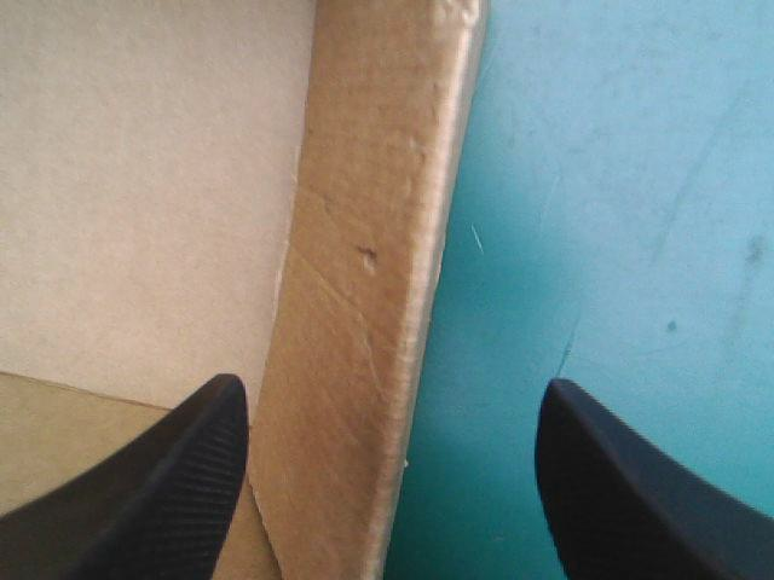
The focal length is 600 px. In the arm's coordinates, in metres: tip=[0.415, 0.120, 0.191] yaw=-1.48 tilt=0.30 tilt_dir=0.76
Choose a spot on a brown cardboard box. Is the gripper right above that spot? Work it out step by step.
Brown cardboard box: at (154, 132)
Spot straight below the gripper: (393, 415)
Error right in the picture: about -0.112 m
Error up in the picture: about 0.065 m
Picture right, in the arm's axes = (cos(yaw), sin(yaw)) = (cos(-1.48), sin(-1.48)) = (0.091, -0.996)
Picture up, in the arm's axes = (-sin(yaw), cos(yaw)) = (0.996, 0.091)
Move = error right * picture right + error up * picture up = -0.112 * (0.091, -0.996) + 0.065 * (0.996, 0.091) = (0.055, 0.117) m
Target = tip + move = (0.415, 0.120) + (0.055, 0.117) = (0.470, 0.237) m
Length of the move = sqrt(0.055^2 + 0.117^2) = 0.129 m
Lined up (within 0.02 m)? 0.129 >= 0.02, so no
